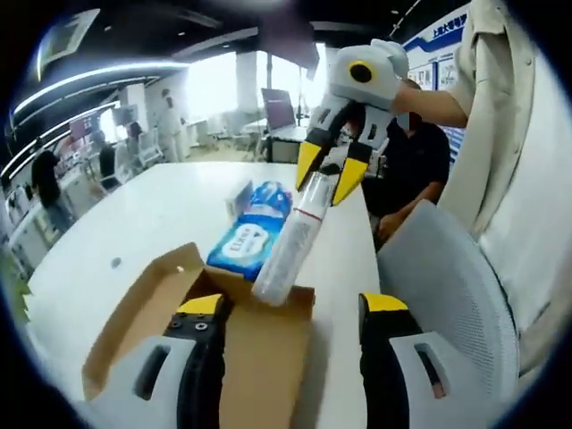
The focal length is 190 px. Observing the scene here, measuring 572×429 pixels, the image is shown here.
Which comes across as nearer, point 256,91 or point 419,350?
point 419,350

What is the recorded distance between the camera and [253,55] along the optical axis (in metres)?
3.46

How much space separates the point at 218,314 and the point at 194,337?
0.02 m

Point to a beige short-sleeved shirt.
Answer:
[500,134]

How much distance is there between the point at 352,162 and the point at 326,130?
47mm

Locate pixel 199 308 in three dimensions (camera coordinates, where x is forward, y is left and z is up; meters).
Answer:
(0.086, 0.052, -0.053)

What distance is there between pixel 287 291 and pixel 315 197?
0.08 m

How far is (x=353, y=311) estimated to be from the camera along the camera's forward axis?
26.6 cm

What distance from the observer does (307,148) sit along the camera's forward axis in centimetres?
17.6

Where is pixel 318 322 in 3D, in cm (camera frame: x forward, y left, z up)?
(25.4, -4.0, -16.8)

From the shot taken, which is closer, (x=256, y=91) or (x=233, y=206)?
(x=233, y=206)

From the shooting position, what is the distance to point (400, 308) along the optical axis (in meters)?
0.08

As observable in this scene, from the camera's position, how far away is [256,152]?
240.7cm

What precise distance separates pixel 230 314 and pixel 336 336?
0.17m

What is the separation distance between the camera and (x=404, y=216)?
0.70 m

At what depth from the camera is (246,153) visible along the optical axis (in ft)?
8.45

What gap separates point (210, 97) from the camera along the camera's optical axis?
4091 millimetres

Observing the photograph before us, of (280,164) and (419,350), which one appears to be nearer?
(419,350)
